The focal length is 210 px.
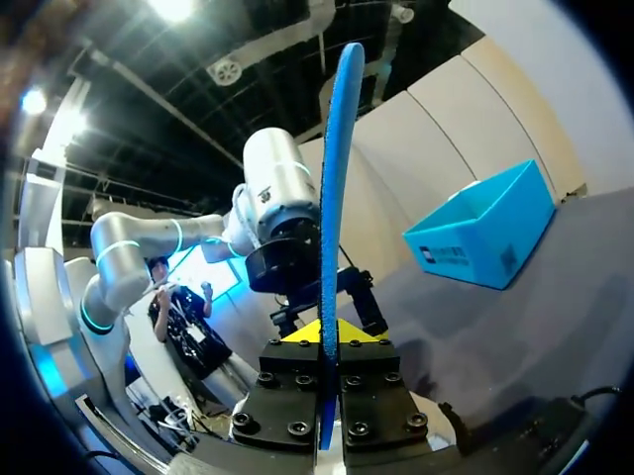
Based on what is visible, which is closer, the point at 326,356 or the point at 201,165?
the point at 326,356

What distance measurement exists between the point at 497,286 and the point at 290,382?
38.6cm

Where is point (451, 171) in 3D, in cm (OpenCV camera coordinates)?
(111.6, -66.8, 162.2)

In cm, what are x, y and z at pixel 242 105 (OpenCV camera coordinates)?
(-188.9, -295.2, 343.8)

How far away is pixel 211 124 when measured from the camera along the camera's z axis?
11.178 ft

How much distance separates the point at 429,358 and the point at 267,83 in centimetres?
485.4

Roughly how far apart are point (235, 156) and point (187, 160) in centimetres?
129.7

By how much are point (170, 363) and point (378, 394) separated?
10.791ft

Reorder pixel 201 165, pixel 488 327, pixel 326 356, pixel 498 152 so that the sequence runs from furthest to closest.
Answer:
pixel 201 165 > pixel 498 152 > pixel 488 327 > pixel 326 356

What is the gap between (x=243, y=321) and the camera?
1.79 metres

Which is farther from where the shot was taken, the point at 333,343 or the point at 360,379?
the point at 333,343

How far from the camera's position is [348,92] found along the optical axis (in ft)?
0.18

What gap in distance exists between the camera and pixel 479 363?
18.6 cm

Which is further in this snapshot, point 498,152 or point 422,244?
point 498,152

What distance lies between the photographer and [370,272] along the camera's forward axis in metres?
1.64

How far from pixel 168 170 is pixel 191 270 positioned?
360.7 cm

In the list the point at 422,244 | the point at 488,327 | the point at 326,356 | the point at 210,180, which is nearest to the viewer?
the point at 326,356

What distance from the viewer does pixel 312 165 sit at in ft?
5.52

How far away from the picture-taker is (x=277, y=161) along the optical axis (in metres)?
0.27

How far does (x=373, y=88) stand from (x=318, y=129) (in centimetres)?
191.6

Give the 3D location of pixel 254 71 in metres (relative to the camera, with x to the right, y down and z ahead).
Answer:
(-1.502, -3.371, 2.835)

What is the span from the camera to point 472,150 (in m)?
1.47

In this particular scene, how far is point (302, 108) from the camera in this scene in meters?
4.35
